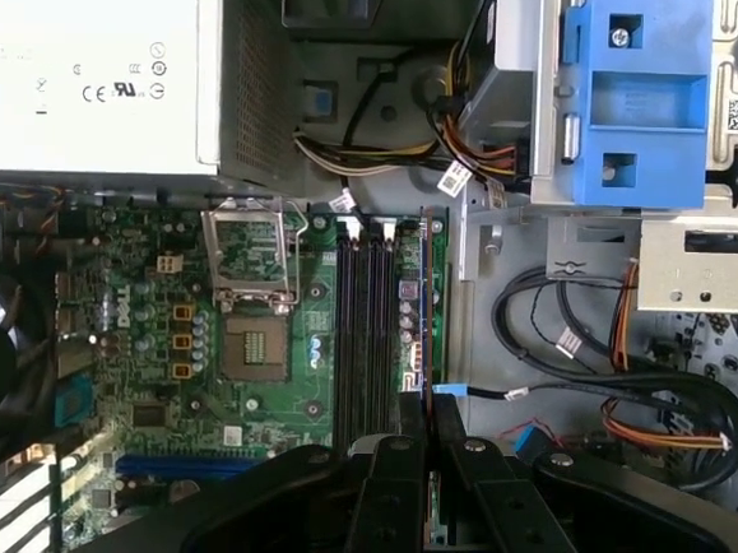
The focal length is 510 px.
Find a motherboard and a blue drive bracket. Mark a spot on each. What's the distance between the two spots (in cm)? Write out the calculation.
Motherboard: at (240, 329), depth ≈ 31.6 cm
Blue drive bracket: at (636, 50), depth ≈ 15.7 cm
Difference in the image plane ≈ 20.5 cm
Depth difference = 31.6 − 15.7 = 15.9 cm
Total distance = √(difference in the image plane² + depth difference²) = √(20.5² + 15.9²) = 25.9 cm
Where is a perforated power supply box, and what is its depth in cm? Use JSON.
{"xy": [140, 65], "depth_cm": 16.9}
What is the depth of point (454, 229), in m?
0.323
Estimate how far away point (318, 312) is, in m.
0.318
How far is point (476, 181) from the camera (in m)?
0.315
